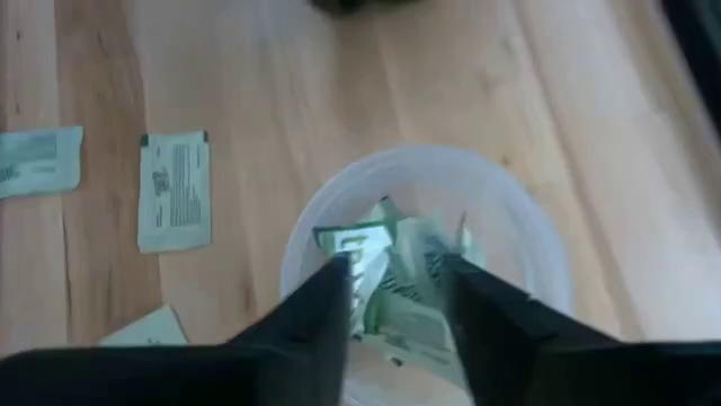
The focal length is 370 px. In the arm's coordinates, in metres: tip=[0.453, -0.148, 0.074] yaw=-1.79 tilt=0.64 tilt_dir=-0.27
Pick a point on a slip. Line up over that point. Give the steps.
Slip: at (359, 241)
Going straight down, the gripper lands at: (389, 275)
Offset right in the image: about -0.012 m
Offset up in the image: about 0.012 m
Image right, in the arm's axes = (cos(yaw), sin(yaw)) = (cos(-1.79), sin(-1.79)) = (-0.217, -0.976)
Image up, in the arm's axes = (-sin(yaw), cos(yaw)) = (0.976, -0.217)
Move = offset right * image right + offset up * image up = -0.012 * (-0.217, -0.976) + 0.012 * (0.976, -0.217) = (0.014, 0.009) m
Target = tip + move = (0.453, -0.148) + (0.014, 0.009) = (0.467, -0.139) m
Length of the move = sqrt(0.014^2 + 0.009^2) = 0.017 m
Lined up to begin with (within 0.02 m)? 0.017 < 0.02, so yes
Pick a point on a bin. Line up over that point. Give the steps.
Bin: at (530, 244)
Going straight down, the gripper lands at: (389, 275)
Offset right in the image: about 0.079 m
Offset up in the image: about 0.022 m
Image right, in the arm's axes = (cos(yaw), sin(yaw)) = (cos(-1.79), sin(-1.79)) = (-0.217, -0.976)
Image up, in the arm's axes = (-sin(yaw), cos(yaw)) = (0.976, -0.217)
Move = offset right * image right + offset up * image up = 0.079 * (-0.217, -0.976) + 0.022 * (0.976, -0.217) = (0.004, -0.082) m
Target = tip + move = (0.453, -0.148) + (0.004, -0.082) = (0.457, -0.230) m
Length of the move = sqrt(0.004^2 + (-0.082)^2) = 0.082 m
Lined up to begin with (within 0.02 m)? 0.082 >= 0.02, so no
